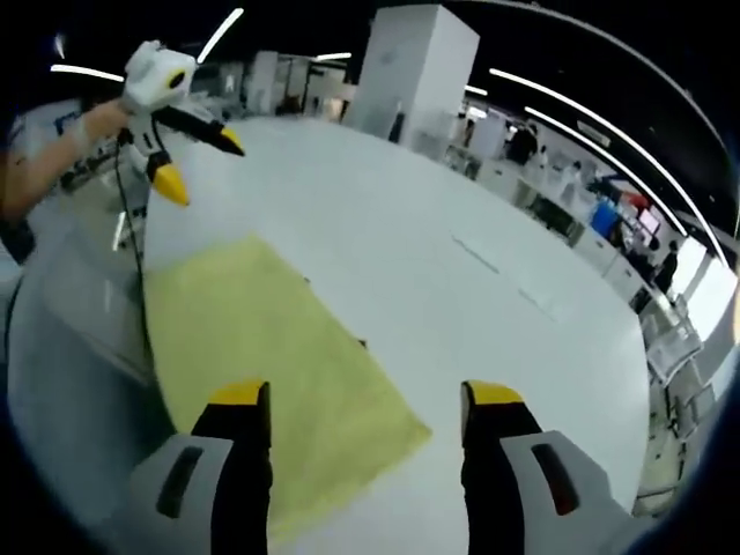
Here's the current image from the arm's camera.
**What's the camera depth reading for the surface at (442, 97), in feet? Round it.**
8 ft

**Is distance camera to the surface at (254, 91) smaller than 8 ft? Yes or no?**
no

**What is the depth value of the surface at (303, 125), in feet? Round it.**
4 ft

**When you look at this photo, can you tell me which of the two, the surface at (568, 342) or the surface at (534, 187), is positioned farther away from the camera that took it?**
the surface at (534, 187)

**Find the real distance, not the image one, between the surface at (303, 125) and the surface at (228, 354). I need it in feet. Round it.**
5 ft

